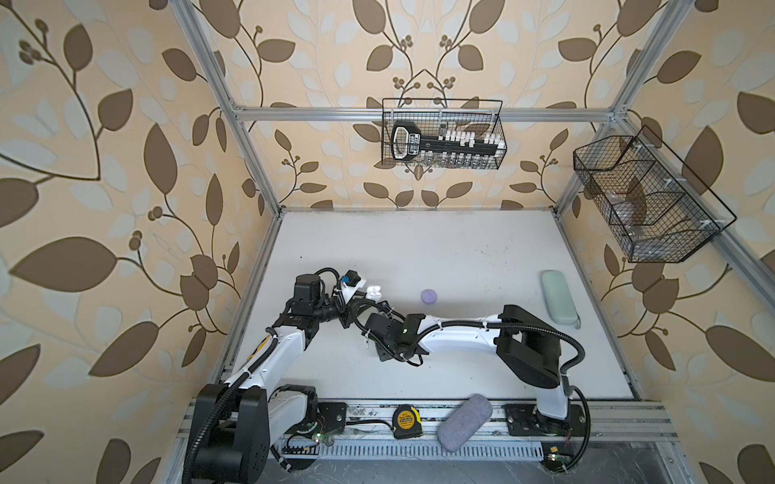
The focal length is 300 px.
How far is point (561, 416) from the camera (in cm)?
61.2
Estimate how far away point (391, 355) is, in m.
0.66
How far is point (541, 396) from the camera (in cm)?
57.5
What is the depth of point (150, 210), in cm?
65.7
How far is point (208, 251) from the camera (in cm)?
85.7
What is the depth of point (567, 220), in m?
1.24
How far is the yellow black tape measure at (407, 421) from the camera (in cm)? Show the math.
Edge pixels: (392, 421), (422, 421)
Physical size ≈ 7.4 cm
Size in the image = 422 - 392 = 30 px
Distance from the camera = focal length · physical size / size in the image = 300 · 7.4 / 30 = 74.0 cm
